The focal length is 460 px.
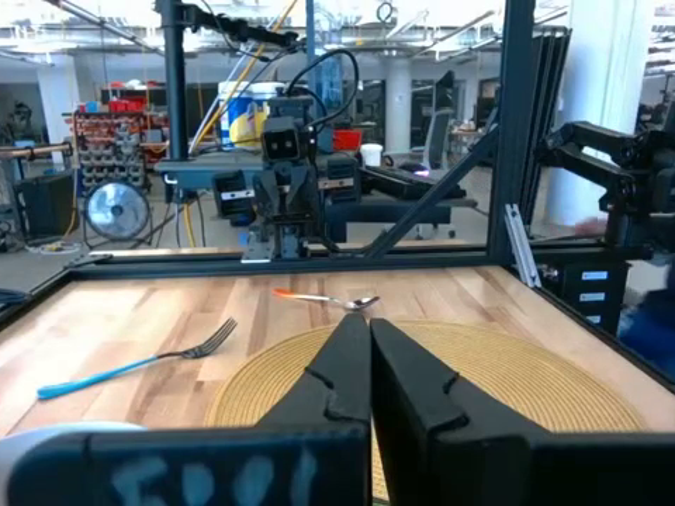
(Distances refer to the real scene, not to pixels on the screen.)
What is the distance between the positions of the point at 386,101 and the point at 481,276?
154.79 inches

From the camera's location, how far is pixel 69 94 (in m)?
4.685

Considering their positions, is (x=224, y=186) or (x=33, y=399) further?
(x=224, y=186)

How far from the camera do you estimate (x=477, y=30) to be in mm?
4346

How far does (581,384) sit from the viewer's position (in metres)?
0.423

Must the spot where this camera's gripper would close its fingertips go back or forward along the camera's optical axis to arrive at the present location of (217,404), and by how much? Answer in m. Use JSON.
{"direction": "forward", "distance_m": 0.292}

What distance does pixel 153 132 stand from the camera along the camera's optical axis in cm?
443.9

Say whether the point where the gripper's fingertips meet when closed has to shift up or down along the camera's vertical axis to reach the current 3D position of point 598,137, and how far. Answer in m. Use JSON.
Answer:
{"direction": "up", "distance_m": 0.232}

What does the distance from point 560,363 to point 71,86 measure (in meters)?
5.476

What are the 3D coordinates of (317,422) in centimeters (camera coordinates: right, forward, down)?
(-0.3, 5.9, 2.2)

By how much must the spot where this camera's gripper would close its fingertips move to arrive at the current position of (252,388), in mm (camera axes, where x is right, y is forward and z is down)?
(-89, 316, 107)

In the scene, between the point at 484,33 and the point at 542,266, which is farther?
the point at 484,33

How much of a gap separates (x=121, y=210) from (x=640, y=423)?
166.20 inches

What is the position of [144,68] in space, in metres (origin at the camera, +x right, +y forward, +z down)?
(-2.034, 4.754, -1.943)

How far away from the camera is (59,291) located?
0.708 m

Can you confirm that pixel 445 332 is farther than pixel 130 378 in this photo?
Yes

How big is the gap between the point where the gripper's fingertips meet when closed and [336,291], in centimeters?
60.6

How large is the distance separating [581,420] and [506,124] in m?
0.545

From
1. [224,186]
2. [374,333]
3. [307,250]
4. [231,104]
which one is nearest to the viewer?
[374,333]

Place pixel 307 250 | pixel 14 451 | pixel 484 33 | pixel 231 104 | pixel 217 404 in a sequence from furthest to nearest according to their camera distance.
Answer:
pixel 484 33 > pixel 231 104 > pixel 307 250 > pixel 217 404 > pixel 14 451

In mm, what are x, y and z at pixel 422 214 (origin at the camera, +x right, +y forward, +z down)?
(149, 805, -68)

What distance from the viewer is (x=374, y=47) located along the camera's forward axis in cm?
426.3

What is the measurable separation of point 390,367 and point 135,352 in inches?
19.95

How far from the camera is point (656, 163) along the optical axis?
776 mm

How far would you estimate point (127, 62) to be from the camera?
15.443ft

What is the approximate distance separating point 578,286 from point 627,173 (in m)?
0.220

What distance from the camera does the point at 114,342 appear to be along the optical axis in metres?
0.541
